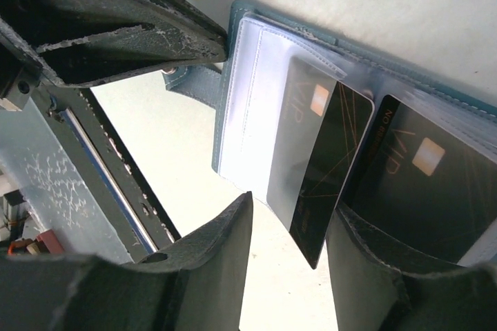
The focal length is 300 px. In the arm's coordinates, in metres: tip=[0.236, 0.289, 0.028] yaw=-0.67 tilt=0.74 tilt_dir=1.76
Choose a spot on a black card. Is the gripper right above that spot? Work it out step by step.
Black card: at (435, 191)
Spot straight below the gripper: (289, 198)
Gap right in the image ≈ 0.064 m
Gap up in the image ≈ 0.025 m
Image right, in the arm's axes = (cos(yaw), sin(yaw)) = (cos(-0.67), sin(-0.67)) = (0.784, -0.621)
Image up, in the arm's axes = (-sin(yaw), cos(yaw)) = (0.621, 0.784)
Move = gap right * image right + gap up * image up = 0.064 * (0.784, -0.621) + 0.025 * (0.621, 0.784) = (0.066, -0.020) m
Target = tip + move = (0.236, 0.289) + (0.066, -0.020) = (0.302, 0.269) m
Distance to move = sqrt(0.066^2 + (-0.020)^2) = 0.069 m
Lined up (within 0.02 m)? 0.069 >= 0.02, so no
